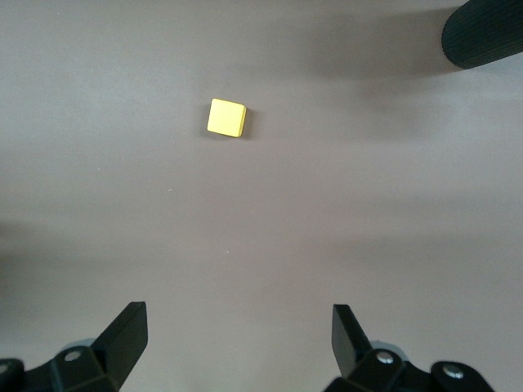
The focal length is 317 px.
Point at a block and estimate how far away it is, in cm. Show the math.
Position in the image: (226, 117)
Endpoints: (209, 114), (244, 122)
Size in the image = √((244 - 209)² + (122 - 114)²) = 36 px
True size ≈ 5.5 cm
Depth = focal length × true size / size in the image = 317 × 5.5 / 36 = 48.4 cm
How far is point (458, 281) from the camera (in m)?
0.585
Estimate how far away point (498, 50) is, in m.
0.408
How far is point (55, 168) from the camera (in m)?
0.559
